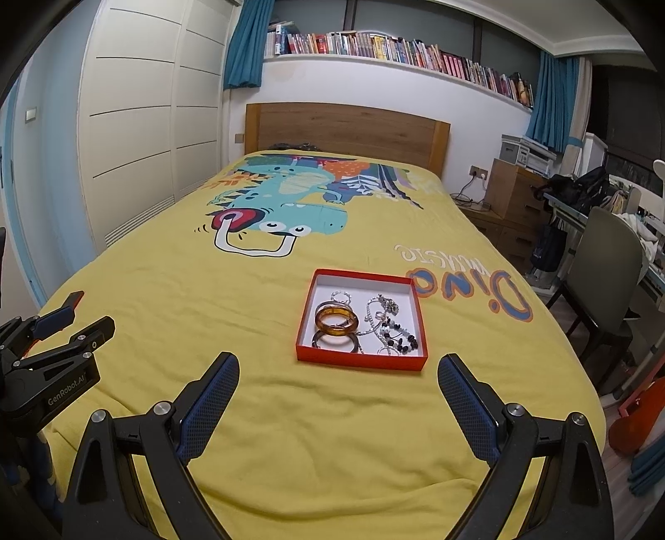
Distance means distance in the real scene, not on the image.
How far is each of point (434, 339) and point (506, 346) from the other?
165mm

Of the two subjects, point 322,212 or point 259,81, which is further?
point 259,81

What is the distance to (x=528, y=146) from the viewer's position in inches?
51.14

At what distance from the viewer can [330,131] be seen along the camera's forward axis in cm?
166.4

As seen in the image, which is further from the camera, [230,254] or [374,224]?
[374,224]

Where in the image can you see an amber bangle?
[337, 320]

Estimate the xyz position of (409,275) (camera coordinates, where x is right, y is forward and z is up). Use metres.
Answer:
(0.169, 0.597, 0.020)

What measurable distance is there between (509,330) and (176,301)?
0.712 metres

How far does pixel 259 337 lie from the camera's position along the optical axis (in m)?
0.414

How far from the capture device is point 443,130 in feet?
5.102

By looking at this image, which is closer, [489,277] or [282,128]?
[489,277]

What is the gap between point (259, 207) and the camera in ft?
2.934

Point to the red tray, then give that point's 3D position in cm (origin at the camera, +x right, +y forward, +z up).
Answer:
(360, 360), at (3.3, 37.0, -11.5)

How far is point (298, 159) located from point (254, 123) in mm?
638

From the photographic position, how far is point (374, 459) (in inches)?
10.12

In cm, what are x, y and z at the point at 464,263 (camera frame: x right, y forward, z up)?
(37.0, 68.5, 6.0)

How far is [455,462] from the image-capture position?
0.245 meters

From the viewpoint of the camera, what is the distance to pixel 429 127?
5.131ft

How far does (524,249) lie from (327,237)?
176.9cm
